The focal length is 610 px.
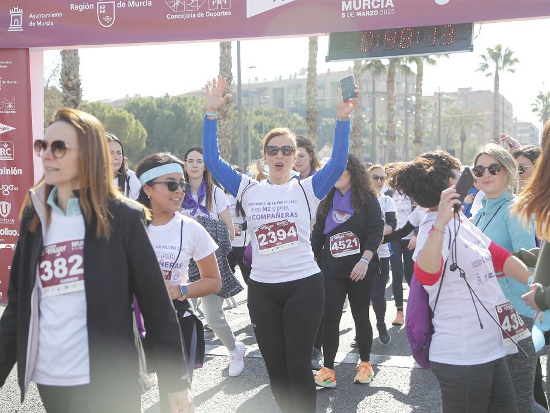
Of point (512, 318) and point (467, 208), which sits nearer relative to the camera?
point (512, 318)

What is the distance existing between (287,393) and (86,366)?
81.8 inches

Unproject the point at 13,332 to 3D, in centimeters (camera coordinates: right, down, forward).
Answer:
(-100, 48, 231)

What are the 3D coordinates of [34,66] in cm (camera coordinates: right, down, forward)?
(-321, -186, 808)

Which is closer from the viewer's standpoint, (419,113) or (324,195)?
(324,195)

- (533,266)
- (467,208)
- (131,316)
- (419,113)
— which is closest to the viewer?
(131,316)

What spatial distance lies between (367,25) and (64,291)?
19.0ft

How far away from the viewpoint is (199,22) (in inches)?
293

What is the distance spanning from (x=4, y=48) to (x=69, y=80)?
3.34m

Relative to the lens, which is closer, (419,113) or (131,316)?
(131,316)

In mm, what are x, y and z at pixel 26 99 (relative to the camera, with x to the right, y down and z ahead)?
(-3256, -1399, 7939)

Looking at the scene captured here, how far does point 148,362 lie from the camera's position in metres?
2.49

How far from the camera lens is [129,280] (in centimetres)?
228

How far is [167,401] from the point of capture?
11.4ft

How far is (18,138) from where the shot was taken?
313 inches

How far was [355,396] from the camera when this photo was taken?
5112mm

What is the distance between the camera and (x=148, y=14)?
7563mm

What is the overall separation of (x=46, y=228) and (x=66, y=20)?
6.16 metres

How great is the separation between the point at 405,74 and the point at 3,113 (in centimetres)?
2947

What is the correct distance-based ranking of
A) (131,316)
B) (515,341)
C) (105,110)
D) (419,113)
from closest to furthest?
(131,316)
(515,341)
(419,113)
(105,110)

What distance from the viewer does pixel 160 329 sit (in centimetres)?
232

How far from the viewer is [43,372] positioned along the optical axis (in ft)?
7.30

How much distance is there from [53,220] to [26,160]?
6.21 metres
